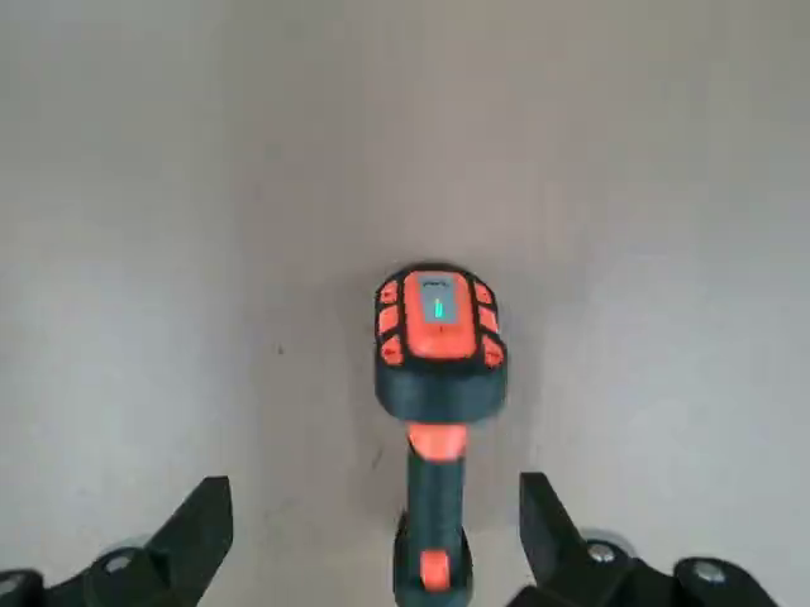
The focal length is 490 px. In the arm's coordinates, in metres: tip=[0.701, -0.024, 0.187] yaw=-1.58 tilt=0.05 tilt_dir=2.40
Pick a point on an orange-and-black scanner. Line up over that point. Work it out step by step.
Orange-and-black scanner: at (439, 354)
Going straight down, the gripper lands at: (396, 387)
Error right in the image ~ 0.022 m
Error up in the image ~ 0.016 m
Image right, in the arm's axes = (cos(yaw), sin(yaw)) = (cos(-1.58), sin(-1.58)) = (-0.009, -1.000)
Image up, in the arm's axes = (-sin(yaw), cos(yaw)) = (1.000, -0.009)
Move = error right * image right + error up * image up = 0.022 * (-0.009, -1.000) + 0.016 * (1.000, -0.009) = (0.016, -0.022) m
Target = tip + move = (0.701, -0.024) + (0.016, -0.022) = (0.717, -0.046) m
Length of the move = sqrt(0.016**2 + (-0.022)**2) = 0.027 m
Lined up before the move (within 0.02 m)? 0.027 >= 0.02, so no
